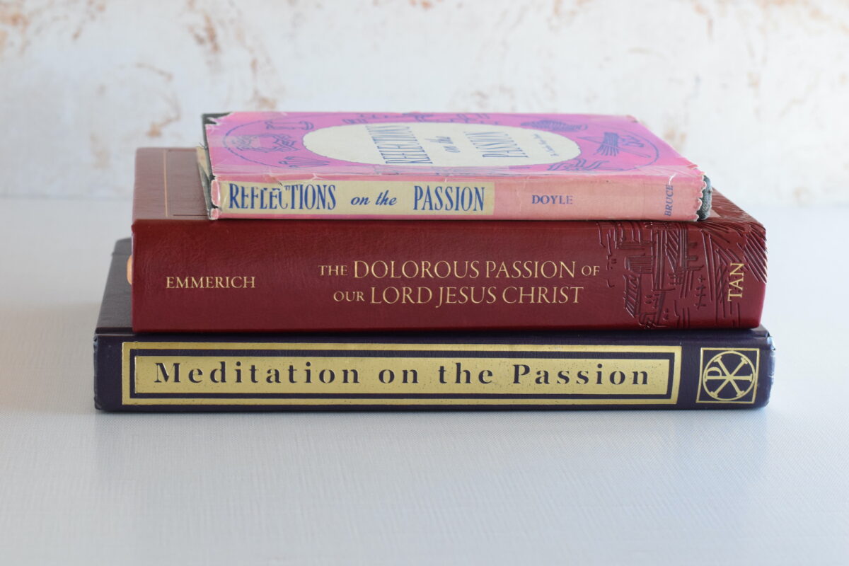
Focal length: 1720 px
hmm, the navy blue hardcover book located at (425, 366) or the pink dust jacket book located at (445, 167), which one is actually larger Physically, out of the pink dust jacket book located at (445, 167) and the navy blue hardcover book located at (425, 366), the larger is the navy blue hardcover book.
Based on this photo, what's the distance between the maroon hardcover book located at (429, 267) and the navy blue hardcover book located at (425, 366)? The maroon hardcover book located at (429, 267) and the navy blue hardcover book located at (425, 366) are 3.3 cm apart.
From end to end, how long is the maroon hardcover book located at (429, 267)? From one end to the other, the maroon hardcover book located at (429, 267) is roughly 20.8 cm.
